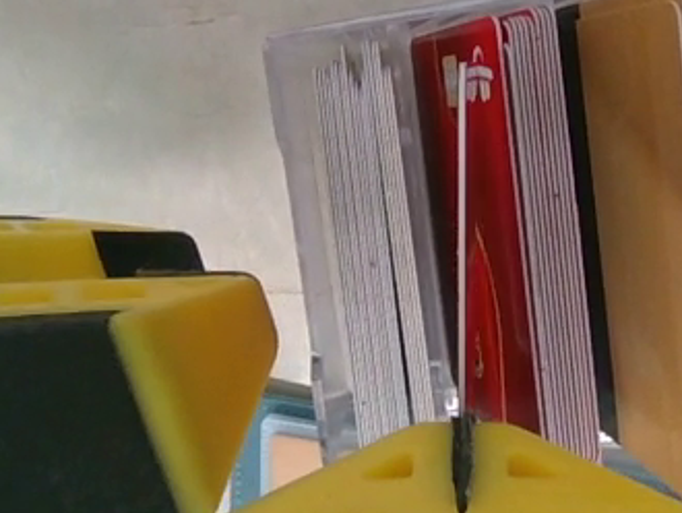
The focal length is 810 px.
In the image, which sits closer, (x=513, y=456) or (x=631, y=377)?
(x=513, y=456)

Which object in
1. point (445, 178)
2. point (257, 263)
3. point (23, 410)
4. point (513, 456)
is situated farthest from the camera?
point (257, 263)

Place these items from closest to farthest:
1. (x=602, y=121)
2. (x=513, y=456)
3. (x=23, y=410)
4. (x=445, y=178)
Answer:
(x=513, y=456) → (x=23, y=410) → (x=602, y=121) → (x=445, y=178)

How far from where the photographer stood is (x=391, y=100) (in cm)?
15.8

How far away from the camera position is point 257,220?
244 mm

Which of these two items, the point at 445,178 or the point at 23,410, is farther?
the point at 445,178

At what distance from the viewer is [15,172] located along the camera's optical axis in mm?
279

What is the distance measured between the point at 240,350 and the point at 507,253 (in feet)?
0.17

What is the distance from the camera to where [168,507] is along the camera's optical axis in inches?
4.82

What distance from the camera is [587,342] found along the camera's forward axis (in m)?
0.15

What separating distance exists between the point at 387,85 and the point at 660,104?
0.06 metres

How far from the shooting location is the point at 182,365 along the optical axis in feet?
0.40

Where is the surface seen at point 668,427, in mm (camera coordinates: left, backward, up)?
(-57, -140, -30)

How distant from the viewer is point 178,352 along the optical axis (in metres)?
0.12

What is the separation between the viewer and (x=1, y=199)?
28.4 centimetres

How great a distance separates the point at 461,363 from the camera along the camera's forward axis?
172 mm

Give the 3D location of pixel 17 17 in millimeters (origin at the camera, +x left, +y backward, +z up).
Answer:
(102, -264, 76)

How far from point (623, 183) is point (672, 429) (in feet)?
0.14

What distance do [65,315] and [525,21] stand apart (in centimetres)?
8.6

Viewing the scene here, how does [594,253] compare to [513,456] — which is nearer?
[513,456]

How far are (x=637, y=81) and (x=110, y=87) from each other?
17.6cm

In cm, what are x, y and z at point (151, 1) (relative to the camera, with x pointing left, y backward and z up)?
(5.6, -24.2, 7.6)
